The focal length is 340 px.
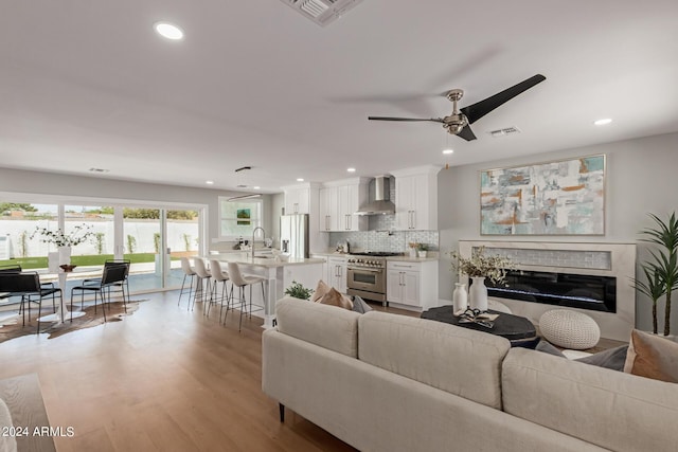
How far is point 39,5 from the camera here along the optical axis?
170 cm

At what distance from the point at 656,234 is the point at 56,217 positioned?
372 inches

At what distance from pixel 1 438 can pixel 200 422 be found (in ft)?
6.74

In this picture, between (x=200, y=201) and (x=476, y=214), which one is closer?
(x=476, y=214)

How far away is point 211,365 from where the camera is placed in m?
3.45

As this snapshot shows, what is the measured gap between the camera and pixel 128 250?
24.1ft

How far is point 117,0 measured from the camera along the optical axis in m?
1.67

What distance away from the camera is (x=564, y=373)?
134 centimetres

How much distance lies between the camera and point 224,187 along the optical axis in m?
8.41

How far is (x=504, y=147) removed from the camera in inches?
180

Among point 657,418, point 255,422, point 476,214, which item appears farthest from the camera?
point 476,214

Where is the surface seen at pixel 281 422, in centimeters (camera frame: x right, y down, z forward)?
(-41, 141, 245)

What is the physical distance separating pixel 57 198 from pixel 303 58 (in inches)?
259

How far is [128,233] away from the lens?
7.34m

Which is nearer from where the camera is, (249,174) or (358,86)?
(358,86)

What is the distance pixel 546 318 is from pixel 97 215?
315 inches

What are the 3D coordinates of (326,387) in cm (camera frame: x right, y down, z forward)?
(-7, 99, 208)

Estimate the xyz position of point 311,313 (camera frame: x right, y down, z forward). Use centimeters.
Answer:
(-18, 59, 231)

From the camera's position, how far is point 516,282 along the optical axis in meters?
5.17

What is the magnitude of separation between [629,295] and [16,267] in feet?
28.6

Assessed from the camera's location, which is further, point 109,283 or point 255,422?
point 109,283

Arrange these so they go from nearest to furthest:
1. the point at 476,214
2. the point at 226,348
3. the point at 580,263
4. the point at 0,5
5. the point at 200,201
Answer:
the point at 0,5
the point at 226,348
the point at 580,263
the point at 476,214
the point at 200,201

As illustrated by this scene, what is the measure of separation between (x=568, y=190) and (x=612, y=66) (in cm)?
276
